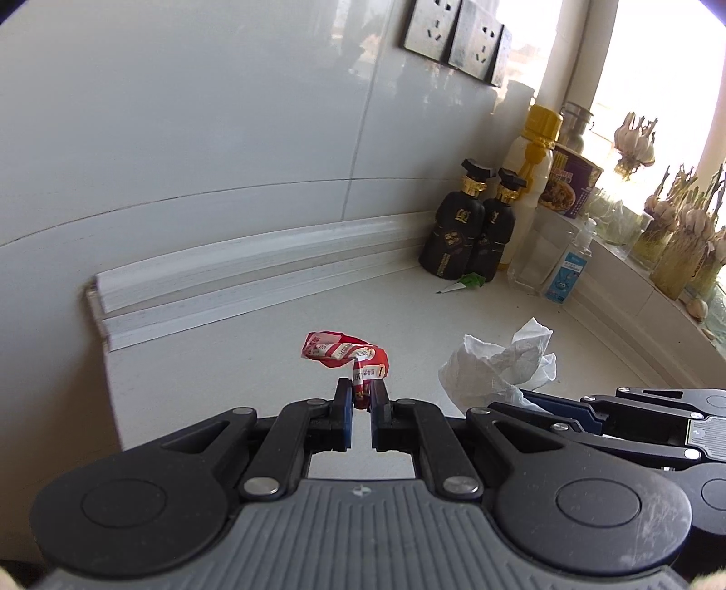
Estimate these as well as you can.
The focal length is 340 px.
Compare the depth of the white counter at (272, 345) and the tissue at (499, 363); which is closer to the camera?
The tissue.

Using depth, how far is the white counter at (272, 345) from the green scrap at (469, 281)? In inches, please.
10.3 in.

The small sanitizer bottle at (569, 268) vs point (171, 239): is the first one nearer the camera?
Nope.

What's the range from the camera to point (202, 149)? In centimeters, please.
20.8 cm.

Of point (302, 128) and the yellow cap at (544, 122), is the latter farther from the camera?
Yep.

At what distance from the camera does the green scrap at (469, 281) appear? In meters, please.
0.409 m.

